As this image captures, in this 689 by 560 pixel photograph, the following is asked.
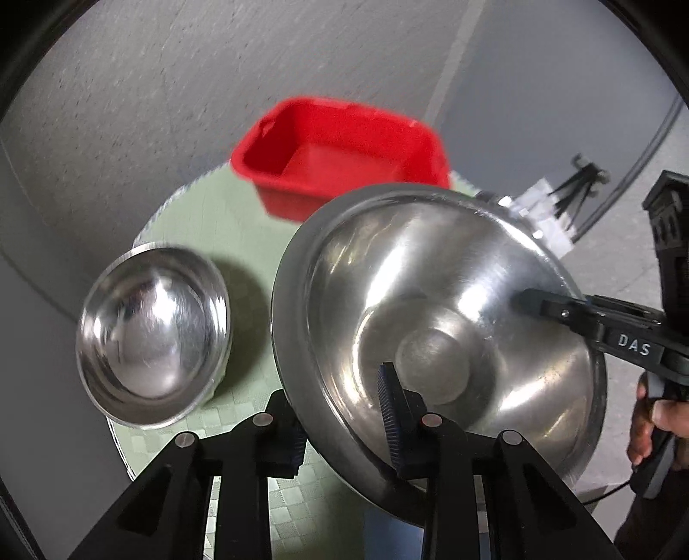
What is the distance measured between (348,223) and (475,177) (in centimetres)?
100.7

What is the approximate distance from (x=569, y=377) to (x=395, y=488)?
182mm

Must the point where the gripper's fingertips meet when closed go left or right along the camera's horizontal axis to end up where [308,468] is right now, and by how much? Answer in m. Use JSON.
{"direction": "left", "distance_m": 0.047}

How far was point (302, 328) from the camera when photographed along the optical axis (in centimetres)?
10.6

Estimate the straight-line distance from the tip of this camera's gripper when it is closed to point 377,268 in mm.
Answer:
78

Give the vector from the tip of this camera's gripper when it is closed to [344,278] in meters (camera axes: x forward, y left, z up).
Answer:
(0.039, 0.003, 0.043)

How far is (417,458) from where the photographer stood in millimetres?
66

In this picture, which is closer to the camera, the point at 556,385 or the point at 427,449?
the point at 427,449

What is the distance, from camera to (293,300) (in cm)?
11.5

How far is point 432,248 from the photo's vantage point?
19.3 cm

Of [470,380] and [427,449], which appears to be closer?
[427,449]

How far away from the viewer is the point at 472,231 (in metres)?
0.19

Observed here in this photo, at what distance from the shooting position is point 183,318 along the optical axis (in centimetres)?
28.3

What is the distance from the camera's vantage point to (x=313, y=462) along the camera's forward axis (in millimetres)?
258

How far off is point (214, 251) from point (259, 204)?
4.44 inches

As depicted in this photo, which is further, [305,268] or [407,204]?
[407,204]

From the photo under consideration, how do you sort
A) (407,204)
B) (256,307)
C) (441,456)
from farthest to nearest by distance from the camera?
(256,307) → (407,204) → (441,456)

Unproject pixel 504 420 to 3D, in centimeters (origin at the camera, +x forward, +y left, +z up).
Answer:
(16.3, -11.9, -9.8)

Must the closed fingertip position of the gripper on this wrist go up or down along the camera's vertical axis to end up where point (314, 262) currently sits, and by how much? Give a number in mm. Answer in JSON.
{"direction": "up", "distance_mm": 50}

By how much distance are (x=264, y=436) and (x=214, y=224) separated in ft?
1.29

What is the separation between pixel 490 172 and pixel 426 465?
1065mm

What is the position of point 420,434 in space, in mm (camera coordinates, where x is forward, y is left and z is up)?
(75, -23, -45)

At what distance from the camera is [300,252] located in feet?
0.44

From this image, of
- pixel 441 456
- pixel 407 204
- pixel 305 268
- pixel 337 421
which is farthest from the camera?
pixel 407 204

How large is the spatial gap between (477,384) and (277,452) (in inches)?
6.67

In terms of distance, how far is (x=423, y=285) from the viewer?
0.20m

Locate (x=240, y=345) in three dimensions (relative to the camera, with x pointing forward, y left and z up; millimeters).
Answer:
(307, 137, -66)
